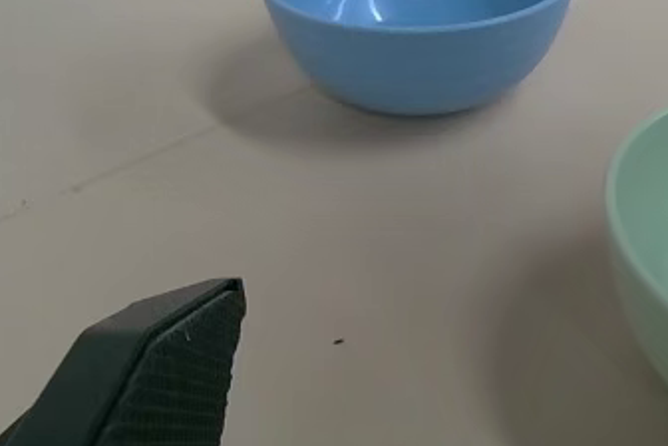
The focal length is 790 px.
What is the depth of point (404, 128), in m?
0.319
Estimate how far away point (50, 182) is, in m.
0.300
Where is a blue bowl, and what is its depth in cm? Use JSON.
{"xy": [412, 12], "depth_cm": 38.2}
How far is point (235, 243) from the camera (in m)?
0.268
